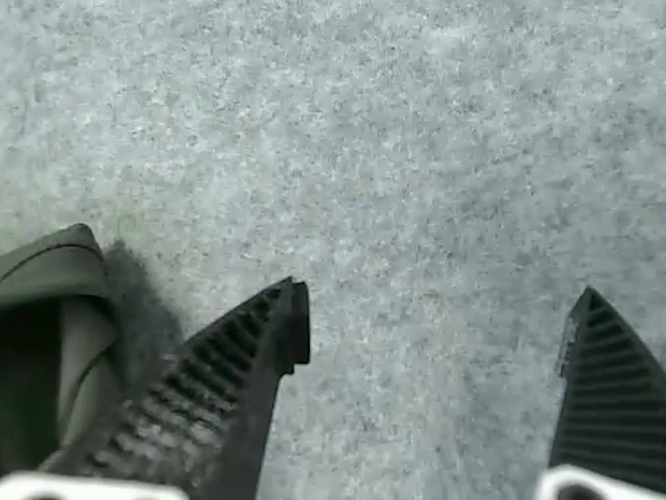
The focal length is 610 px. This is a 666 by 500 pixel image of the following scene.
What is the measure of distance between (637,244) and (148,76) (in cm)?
16.0

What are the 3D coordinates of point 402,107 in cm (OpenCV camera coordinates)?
(2.0, -4.1, 17.4)

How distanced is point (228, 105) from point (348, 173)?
0.159 ft

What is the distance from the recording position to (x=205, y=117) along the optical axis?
198 mm

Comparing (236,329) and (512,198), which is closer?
(236,329)

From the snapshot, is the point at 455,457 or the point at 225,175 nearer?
the point at 455,457

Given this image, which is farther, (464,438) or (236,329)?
(464,438)

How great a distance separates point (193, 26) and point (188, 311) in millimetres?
95

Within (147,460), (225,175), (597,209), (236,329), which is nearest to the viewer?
(147,460)

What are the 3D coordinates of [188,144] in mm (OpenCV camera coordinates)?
(-47, -34, 199)

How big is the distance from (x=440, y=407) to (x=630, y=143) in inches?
3.24

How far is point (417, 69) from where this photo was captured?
17.4cm

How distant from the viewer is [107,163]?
210mm

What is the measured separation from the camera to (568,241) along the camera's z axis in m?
0.15

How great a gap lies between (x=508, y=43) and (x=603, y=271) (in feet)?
0.22

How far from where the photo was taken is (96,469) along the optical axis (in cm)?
8.3

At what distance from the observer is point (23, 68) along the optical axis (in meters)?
0.23

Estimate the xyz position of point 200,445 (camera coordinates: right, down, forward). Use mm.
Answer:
(-19, 27, 89)

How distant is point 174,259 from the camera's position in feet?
0.64

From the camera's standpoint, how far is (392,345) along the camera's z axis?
165 mm

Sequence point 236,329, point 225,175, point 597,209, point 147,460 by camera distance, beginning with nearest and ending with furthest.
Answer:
point 147,460 → point 236,329 → point 597,209 → point 225,175

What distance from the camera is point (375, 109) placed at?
0.18 meters

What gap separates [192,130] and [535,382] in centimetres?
12.9
